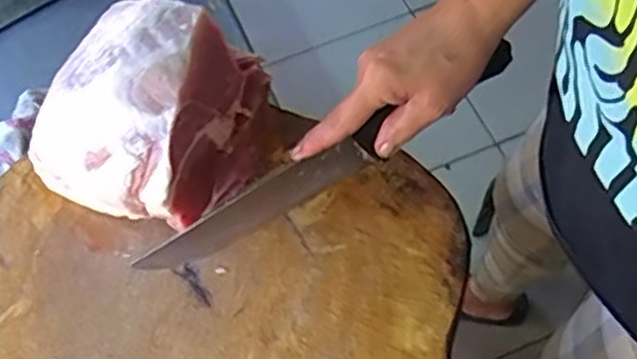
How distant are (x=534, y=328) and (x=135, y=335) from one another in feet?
2.977

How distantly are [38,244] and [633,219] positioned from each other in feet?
1.543

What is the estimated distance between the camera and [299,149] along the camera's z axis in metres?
0.511

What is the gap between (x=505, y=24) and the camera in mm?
478

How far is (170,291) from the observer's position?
0.577 metres

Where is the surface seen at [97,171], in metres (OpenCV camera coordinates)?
(-0.167, -0.006, 0.533)

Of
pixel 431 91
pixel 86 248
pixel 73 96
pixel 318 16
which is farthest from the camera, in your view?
pixel 318 16

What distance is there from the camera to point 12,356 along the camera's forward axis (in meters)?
0.561

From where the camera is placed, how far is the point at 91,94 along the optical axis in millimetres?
525

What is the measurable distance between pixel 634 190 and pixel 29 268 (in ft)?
1.548

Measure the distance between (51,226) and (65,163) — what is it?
9.2 cm

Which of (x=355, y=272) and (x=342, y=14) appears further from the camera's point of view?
(x=342, y=14)

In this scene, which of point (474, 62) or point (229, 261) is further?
point (229, 261)

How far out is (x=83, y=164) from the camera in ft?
1.761

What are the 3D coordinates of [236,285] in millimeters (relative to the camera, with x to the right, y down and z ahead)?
(-67, 87, 579)

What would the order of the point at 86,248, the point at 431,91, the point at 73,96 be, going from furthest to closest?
the point at 86,248, the point at 73,96, the point at 431,91

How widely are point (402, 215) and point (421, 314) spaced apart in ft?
0.282

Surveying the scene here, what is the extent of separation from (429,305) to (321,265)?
0.092 m

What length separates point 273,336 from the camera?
21.93 inches

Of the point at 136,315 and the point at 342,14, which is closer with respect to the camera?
the point at 136,315

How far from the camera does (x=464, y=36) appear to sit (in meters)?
0.473

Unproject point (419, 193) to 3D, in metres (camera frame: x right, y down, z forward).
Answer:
(0.086, 0.012, 0.605)

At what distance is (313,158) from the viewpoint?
52.2 centimetres
